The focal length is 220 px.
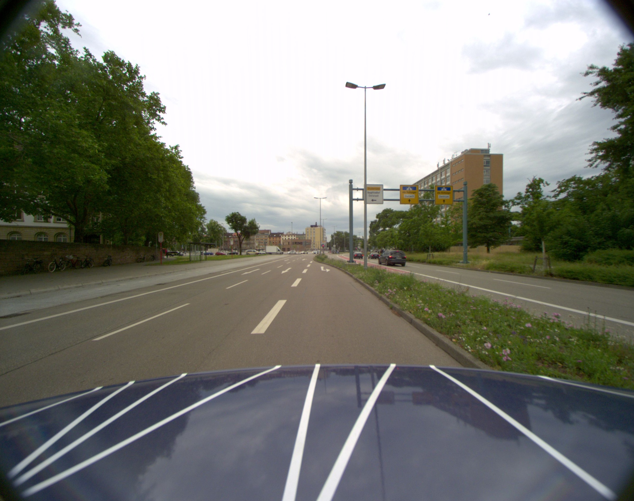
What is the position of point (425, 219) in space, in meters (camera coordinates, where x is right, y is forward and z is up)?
(23.37, 48.31, 7.24)

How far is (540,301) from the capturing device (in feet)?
23.6

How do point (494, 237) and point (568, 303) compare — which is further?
point (494, 237)

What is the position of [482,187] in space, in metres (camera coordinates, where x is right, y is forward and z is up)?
(25.17, 34.12, 10.09)

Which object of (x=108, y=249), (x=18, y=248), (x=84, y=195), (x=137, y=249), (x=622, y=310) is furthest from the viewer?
(x=137, y=249)

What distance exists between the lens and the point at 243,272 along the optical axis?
18.8m

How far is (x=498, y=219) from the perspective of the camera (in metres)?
34.7

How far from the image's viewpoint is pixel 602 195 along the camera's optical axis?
24531 millimetres

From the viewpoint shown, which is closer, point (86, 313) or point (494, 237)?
point (86, 313)

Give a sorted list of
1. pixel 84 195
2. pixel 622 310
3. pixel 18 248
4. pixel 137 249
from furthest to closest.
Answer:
pixel 137 249 > pixel 84 195 > pixel 18 248 > pixel 622 310

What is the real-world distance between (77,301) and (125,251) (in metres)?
22.3

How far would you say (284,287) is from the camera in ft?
35.1

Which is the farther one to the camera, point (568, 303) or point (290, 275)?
point (290, 275)

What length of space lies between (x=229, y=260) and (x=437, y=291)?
102 ft

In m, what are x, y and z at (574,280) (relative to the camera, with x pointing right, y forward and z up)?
(12.91, 11.22, -1.37)

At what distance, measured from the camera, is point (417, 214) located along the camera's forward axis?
50.2 metres

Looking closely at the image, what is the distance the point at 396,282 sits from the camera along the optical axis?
9336mm

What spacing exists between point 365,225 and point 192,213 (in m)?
22.0

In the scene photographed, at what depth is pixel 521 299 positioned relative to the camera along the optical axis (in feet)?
24.2

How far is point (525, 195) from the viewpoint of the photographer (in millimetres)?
32246

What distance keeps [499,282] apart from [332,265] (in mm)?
12812

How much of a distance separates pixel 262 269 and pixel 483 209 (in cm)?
3392

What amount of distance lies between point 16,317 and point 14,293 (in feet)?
13.8
